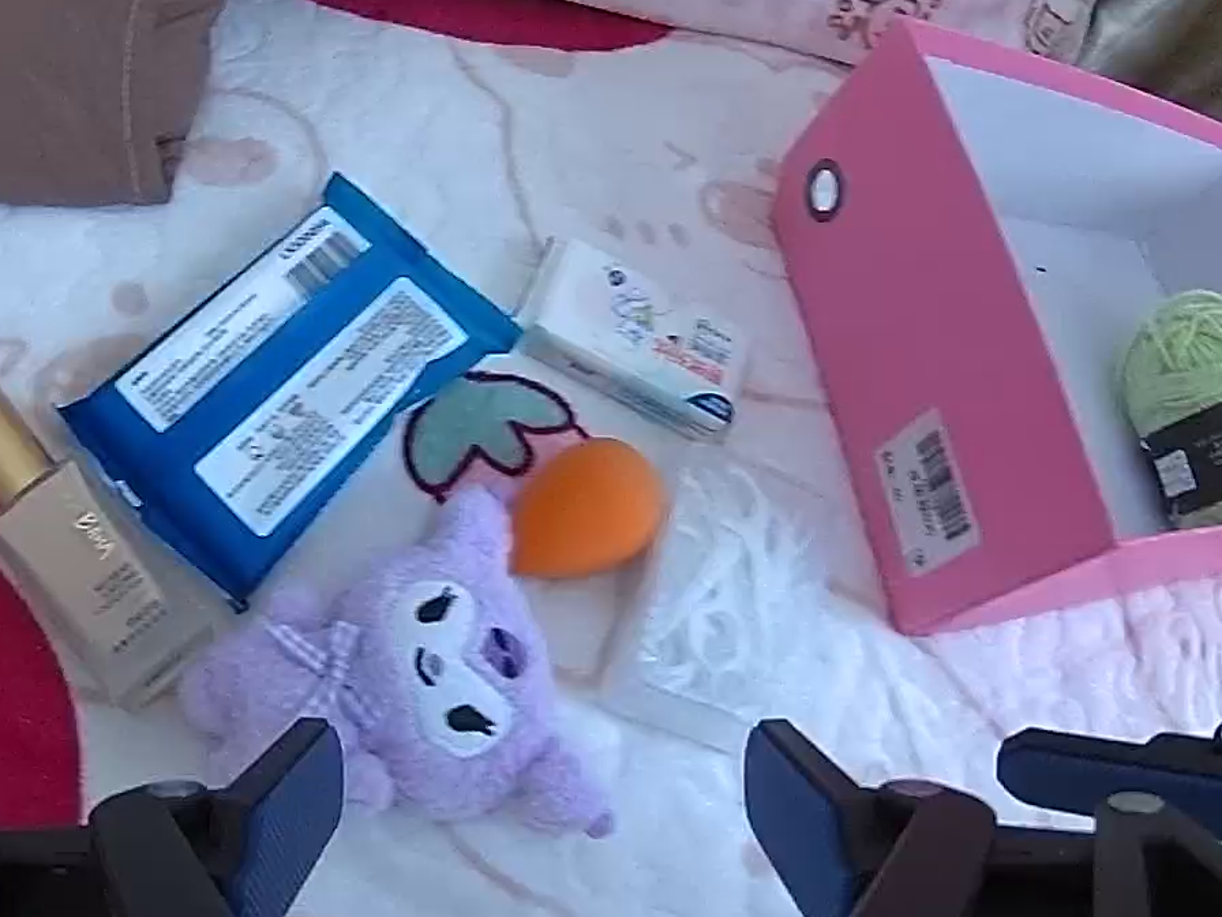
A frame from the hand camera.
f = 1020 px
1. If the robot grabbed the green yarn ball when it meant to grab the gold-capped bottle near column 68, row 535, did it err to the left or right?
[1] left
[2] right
[2]
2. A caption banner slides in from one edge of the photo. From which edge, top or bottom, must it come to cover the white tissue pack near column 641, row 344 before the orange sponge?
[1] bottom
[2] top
[2]
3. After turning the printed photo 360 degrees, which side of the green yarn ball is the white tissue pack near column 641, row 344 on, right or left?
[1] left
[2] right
[1]
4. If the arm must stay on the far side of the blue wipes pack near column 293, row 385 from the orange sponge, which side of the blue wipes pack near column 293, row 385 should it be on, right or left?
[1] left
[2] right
[1]
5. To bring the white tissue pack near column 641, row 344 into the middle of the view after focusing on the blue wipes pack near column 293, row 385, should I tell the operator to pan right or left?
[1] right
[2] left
[1]
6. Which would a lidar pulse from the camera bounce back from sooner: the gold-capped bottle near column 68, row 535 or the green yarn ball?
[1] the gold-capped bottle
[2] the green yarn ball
[1]
